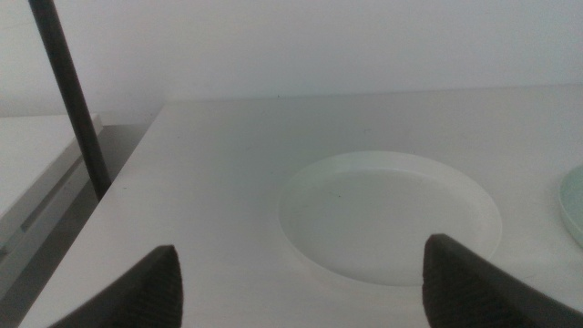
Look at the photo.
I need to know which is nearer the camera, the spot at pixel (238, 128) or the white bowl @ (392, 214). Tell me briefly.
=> The nearer one is the white bowl @ (392, 214).
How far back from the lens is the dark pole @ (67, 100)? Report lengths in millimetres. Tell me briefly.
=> 390 mm.
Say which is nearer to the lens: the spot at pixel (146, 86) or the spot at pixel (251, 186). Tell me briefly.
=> The spot at pixel (251, 186), it seems.
